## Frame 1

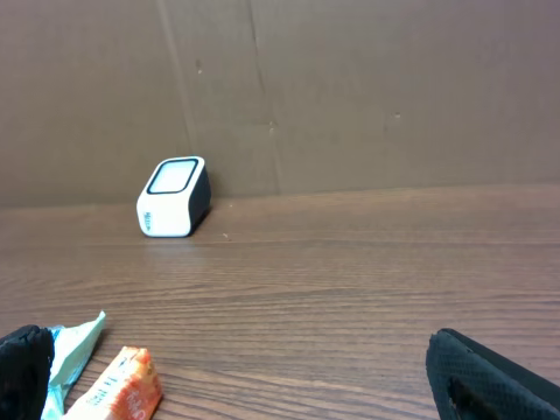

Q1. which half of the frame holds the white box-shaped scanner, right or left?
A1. left

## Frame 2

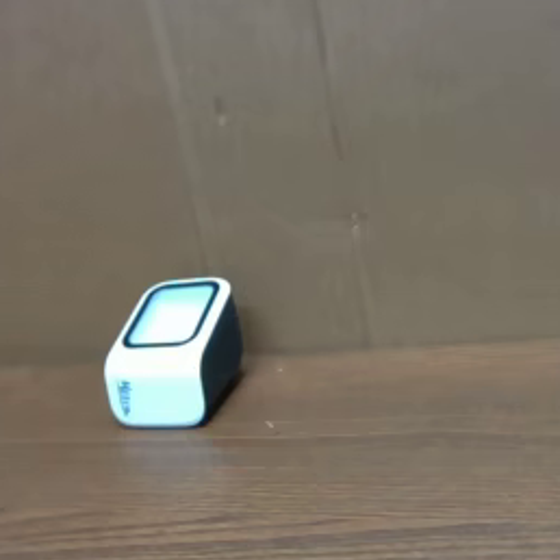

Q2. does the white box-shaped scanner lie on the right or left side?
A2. left

